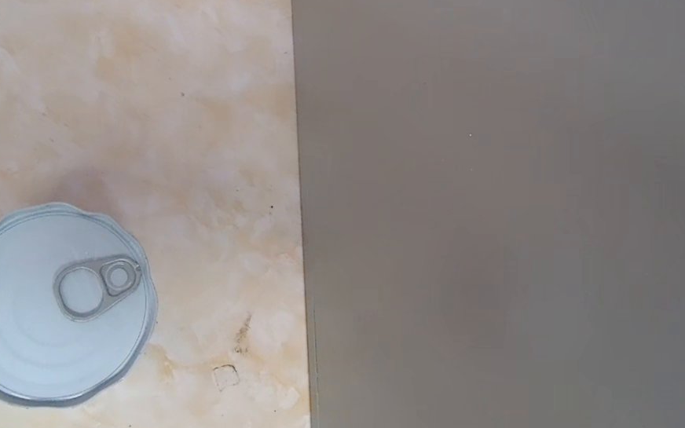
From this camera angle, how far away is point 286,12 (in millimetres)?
341

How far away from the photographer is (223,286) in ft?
0.93

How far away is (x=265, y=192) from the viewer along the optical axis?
30.6 centimetres

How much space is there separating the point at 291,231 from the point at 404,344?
4.58 inches

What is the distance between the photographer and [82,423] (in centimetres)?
23.6

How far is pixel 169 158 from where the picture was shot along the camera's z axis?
284 millimetres

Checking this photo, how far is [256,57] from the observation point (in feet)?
1.06

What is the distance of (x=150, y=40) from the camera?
0.29m

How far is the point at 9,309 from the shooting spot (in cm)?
18.3

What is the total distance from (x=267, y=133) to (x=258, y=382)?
0.14 metres

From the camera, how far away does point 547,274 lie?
15.4cm

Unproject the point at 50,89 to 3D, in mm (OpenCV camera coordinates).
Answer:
(-154, -62, 263)

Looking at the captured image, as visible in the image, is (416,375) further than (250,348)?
No

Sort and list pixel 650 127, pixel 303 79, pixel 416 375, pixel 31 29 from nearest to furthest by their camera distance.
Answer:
pixel 650 127, pixel 416 375, pixel 31 29, pixel 303 79

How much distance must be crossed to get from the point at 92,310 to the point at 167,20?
0.18m

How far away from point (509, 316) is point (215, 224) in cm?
17.4

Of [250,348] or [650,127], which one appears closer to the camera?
[650,127]

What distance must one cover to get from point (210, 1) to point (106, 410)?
22.6 cm

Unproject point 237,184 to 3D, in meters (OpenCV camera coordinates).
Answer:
(-0.062, -0.016, 0.299)

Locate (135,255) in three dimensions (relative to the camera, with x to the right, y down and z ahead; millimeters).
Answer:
(-86, 16, 208)

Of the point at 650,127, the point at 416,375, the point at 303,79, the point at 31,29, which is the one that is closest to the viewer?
the point at 650,127

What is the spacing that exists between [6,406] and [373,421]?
16.7cm

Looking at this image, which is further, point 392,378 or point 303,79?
point 303,79
